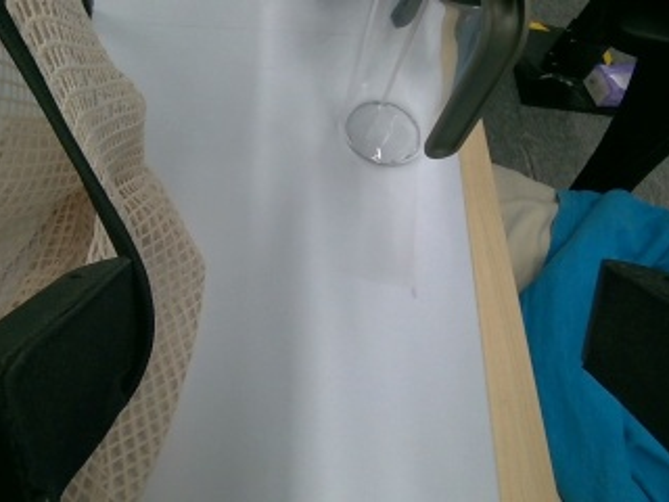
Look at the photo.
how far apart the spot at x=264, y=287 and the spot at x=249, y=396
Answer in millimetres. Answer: Best guess: 56 mm.
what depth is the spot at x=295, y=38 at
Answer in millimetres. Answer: The spot at x=295, y=38 sits about 325 mm away.
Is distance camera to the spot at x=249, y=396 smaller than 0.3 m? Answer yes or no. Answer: Yes.
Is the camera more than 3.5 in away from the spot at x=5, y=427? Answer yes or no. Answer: No.
